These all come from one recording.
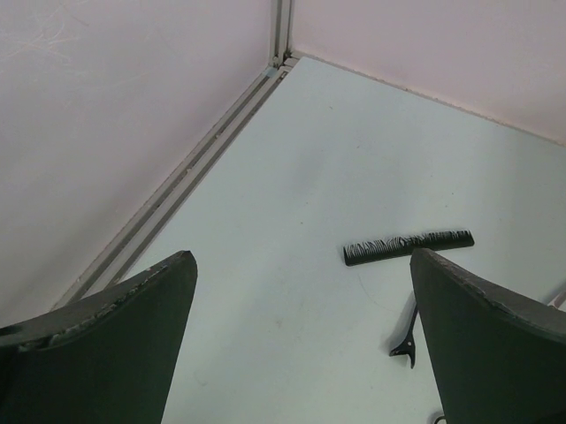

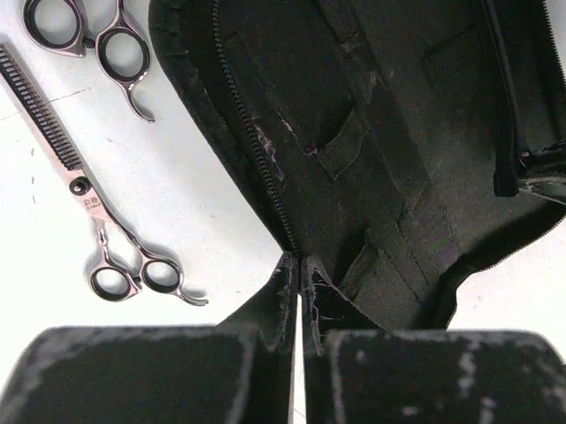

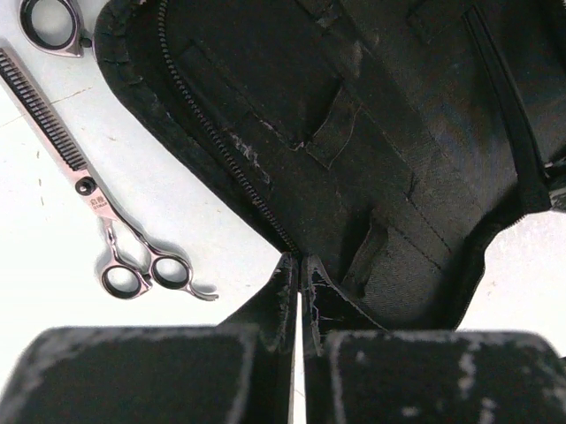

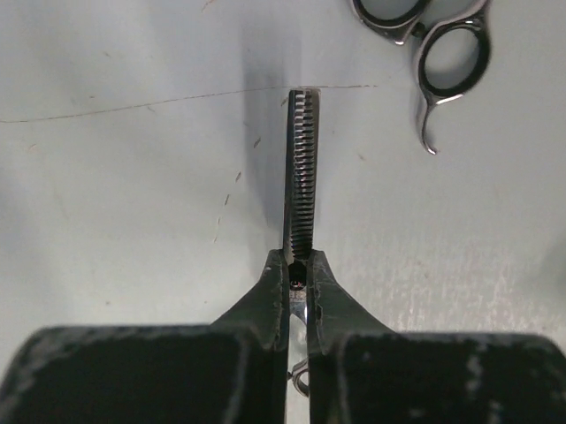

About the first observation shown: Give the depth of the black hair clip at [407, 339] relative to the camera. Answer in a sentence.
The black hair clip at [407, 339] sits about 38.5 centimeters away.
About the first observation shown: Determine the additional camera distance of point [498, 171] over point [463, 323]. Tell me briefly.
44.9 centimeters.
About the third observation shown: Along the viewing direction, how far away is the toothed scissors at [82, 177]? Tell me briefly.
Close to 20.6 centimeters.
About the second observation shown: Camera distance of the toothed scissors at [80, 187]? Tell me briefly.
Looks like 20.3 centimeters.
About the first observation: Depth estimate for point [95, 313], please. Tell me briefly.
Estimated at 8.9 centimeters.
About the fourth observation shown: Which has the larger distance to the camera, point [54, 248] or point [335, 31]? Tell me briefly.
Farther: point [54, 248]
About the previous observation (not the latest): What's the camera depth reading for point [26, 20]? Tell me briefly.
Close to 17.8 centimeters.
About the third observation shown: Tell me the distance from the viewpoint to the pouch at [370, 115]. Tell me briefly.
Approximately 18.7 centimeters.
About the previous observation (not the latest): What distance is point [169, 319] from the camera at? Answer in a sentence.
I'd say 25.1 centimeters.
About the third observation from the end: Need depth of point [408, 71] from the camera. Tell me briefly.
Looks like 19.0 centimeters.
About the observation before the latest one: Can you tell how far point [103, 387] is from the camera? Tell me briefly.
Roughly 3.2 centimeters.
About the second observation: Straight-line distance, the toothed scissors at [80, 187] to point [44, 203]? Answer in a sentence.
My estimate is 2.7 centimeters.
